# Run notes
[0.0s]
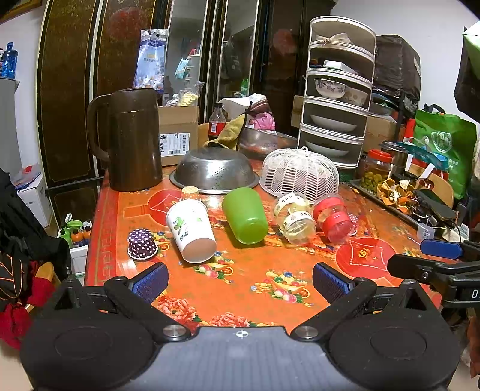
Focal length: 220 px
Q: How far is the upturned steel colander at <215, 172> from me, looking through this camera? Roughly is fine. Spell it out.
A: fifty-five centimetres
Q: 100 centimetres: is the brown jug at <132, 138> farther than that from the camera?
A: no
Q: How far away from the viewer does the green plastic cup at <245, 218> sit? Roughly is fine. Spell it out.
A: thirty-five centimetres
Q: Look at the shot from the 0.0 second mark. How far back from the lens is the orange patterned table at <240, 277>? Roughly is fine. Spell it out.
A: thirty-one centimetres
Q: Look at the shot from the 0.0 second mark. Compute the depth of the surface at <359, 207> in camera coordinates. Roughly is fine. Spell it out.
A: fifty-five centimetres
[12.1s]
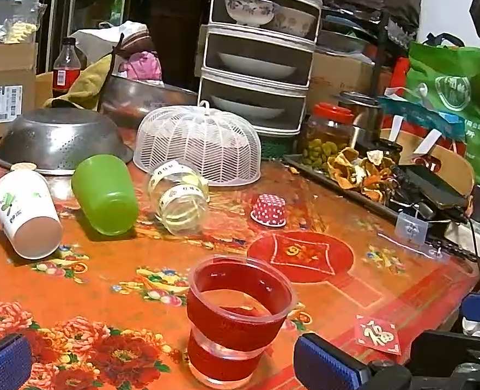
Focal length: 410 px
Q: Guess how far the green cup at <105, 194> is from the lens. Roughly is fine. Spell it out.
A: forty-one centimetres
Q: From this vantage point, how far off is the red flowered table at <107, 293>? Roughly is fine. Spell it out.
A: thirty-four centimetres
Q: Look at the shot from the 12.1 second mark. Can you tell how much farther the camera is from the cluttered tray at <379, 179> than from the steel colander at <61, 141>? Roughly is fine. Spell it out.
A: twelve centimetres
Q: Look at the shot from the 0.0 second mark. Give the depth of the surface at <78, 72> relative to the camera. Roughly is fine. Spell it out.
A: sixty-nine centimetres
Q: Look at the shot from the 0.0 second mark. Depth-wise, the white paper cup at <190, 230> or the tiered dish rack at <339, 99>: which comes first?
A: the white paper cup
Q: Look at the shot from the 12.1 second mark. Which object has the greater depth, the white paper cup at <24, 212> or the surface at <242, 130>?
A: the surface at <242, 130>
